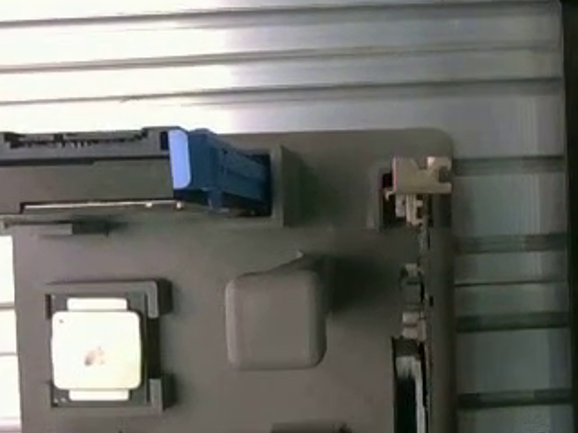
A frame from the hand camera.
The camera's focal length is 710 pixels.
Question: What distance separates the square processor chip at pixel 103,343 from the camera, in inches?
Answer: 13.9 inches.

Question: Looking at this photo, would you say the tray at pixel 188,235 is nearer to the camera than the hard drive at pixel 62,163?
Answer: No.

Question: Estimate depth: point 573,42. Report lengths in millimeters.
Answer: 328 millimeters.

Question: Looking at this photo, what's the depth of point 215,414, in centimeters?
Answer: 36.2 centimeters.

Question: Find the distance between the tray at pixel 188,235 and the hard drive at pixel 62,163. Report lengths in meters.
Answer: 0.152 meters.

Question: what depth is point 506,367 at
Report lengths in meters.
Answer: 0.349 meters.

